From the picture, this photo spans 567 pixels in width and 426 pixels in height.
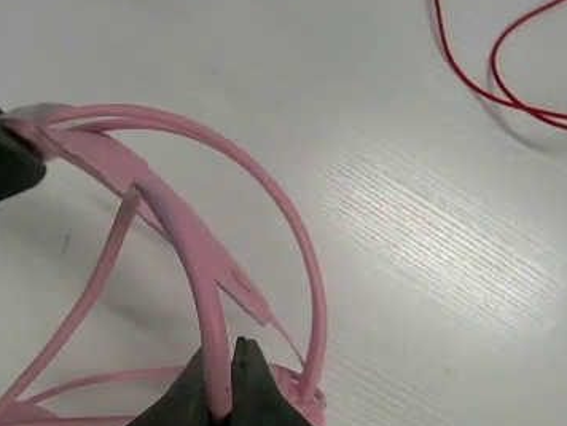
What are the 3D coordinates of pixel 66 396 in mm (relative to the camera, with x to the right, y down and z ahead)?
(-133, 112, 370)

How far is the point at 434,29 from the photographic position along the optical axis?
1.378ft

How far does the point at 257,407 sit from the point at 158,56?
0.34 metres

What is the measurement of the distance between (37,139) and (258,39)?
0.20 meters

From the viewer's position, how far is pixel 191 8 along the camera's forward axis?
1.343ft

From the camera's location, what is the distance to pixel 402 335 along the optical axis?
15.37 inches

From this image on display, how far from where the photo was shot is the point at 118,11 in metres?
0.41

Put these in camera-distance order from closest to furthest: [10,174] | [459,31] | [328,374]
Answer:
[10,174]
[328,374]
[459,31]

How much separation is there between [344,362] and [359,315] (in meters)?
0.03

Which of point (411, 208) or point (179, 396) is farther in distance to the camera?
point (411, 208)

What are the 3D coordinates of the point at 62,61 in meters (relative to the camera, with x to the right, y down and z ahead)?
(-0.139, -0.095, 0.398)

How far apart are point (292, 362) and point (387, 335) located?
0.203 ft

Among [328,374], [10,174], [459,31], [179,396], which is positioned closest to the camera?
[179,396]

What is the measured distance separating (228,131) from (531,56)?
20.1cm

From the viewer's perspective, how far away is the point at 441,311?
15.53 inches

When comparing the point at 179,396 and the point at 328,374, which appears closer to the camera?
the point at 179,396

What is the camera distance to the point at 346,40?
1.360 ft

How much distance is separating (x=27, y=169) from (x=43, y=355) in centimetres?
16.2

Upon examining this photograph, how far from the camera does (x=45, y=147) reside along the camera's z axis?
0.25 m

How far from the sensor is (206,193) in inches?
15.50

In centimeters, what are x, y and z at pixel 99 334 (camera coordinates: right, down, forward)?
(-11.3, 7.4, 37.7)

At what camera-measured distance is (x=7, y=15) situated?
0.40 meters

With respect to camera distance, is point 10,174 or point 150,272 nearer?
point 10,174
